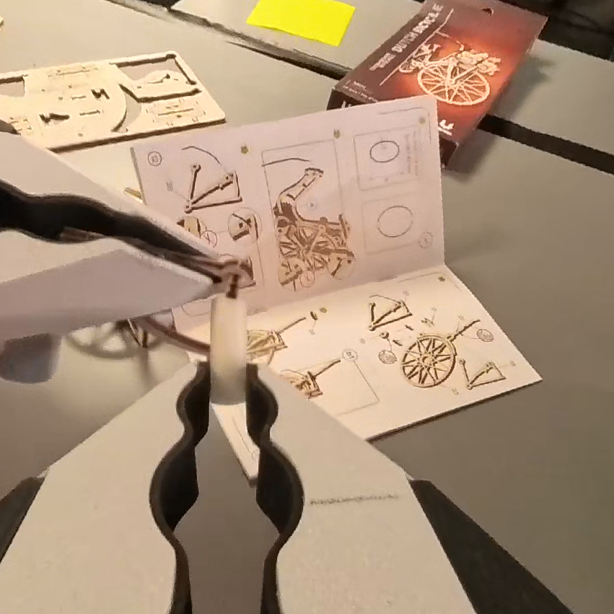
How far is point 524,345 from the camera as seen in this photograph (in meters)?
0.326

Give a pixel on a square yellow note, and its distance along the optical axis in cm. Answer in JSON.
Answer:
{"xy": [301, 21], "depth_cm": 54.5}

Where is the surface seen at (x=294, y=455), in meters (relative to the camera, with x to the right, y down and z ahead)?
(-0.002, 0.026, 0.098)

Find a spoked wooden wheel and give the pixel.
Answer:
(97, 339)

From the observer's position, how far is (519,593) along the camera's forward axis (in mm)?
74

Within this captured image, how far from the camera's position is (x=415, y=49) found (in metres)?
0.497

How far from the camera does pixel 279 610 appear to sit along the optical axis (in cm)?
6.8

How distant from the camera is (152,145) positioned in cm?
28.2

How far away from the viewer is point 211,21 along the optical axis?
0.518 meters

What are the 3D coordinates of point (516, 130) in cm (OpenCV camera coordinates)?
(14.8, -11.8, 48.2)

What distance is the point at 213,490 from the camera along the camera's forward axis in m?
0.230

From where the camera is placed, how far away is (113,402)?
0.820ft
